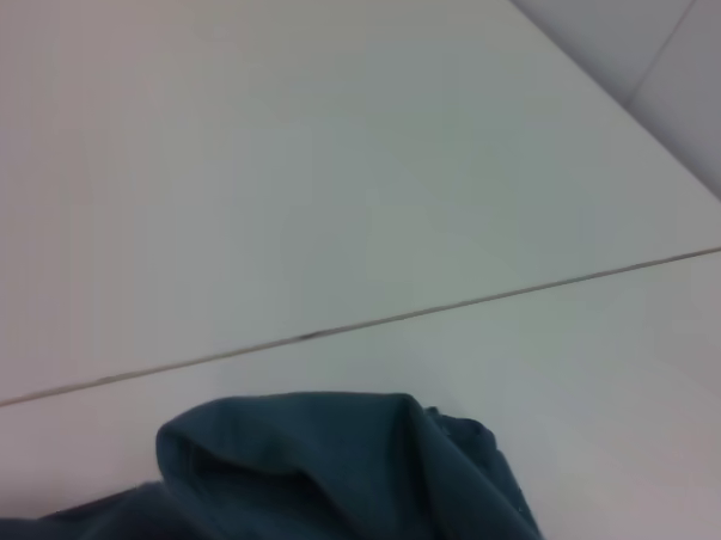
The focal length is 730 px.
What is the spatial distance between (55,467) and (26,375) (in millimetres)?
49

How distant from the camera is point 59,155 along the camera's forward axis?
1.441 ft

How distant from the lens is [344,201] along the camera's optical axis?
494 mm

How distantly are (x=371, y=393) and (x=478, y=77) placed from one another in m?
0.43

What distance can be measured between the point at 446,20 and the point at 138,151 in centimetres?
40.7

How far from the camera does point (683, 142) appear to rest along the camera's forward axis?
0.71 m

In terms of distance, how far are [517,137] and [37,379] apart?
1.446 ft

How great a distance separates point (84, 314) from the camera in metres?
0.37

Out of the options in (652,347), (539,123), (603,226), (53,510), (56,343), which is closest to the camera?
(53,510)

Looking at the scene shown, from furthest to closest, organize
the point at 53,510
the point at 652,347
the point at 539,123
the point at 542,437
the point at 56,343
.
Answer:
the point at 539,123
the point at 652,347
the point at 542,437
the point at 56,343
the point at 53,510

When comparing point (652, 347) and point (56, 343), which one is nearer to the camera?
point (56, 343)

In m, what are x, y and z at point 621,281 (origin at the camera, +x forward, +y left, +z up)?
(0.534, -0.189, -0.008)

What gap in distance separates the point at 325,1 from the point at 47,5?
10.05 inches

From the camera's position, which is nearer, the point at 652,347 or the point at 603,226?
the point at 652,347

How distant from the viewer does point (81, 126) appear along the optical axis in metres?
0.46

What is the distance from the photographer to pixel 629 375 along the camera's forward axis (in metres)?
0.47

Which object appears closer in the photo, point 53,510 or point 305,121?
point 53,510

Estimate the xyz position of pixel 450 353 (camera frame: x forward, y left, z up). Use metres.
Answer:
(0.426, -0.052, -0.049)

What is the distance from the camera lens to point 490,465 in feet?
1.21

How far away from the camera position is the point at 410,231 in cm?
49.4

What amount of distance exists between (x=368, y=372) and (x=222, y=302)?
0.290 feet

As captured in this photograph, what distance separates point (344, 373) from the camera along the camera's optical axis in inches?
15.41

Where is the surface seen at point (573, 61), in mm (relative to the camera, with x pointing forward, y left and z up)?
(779, -225, 222)
